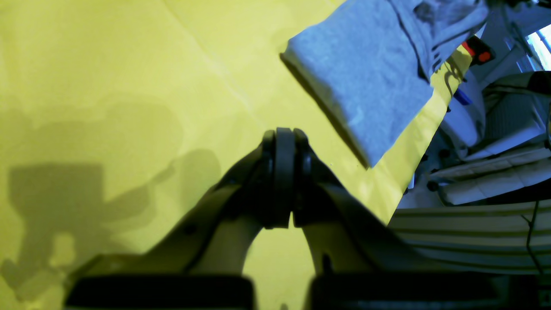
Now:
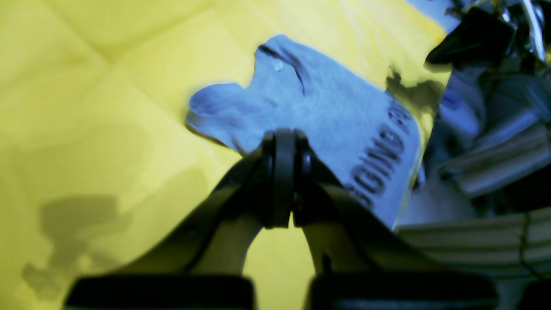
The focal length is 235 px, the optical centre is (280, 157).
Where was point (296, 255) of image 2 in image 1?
hidden
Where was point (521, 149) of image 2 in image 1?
[513, 165]
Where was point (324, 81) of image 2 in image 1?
[346, 31]
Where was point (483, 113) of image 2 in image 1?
[484, 125]
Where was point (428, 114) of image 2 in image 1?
[441, 99]
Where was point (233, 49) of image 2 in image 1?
out of view
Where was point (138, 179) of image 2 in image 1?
[121, 75]
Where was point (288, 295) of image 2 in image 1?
[276, 242]
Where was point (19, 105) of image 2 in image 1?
out of view
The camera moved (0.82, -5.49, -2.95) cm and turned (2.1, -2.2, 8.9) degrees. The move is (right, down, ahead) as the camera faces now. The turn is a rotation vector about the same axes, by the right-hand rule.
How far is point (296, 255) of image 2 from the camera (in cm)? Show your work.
Match in image 1: hidden, so can't triangulate
Depth by eye ≈ 23.8 cm
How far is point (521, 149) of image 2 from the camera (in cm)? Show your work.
Match in image 1: (513, 165)
Lens distortion: small
With the camera's turn undone = (513, 165) rotated by (-2.1, 2.2, -8.9) degrees = (530, 136)
Parallax in y = 136 − 149 = -13 px
Pixels from centre = 136 − 157 = -21 px
Depth = (focal length × move down − pixels from centre × move ahead) ÷ parallax = (235 × (-5.49) − (-21) × (-2.95)) ÷ (-13) = (-1290.15 − 61.95) ÷ (-13) = -1352.1 ÷ (-13) = 104.0 cm
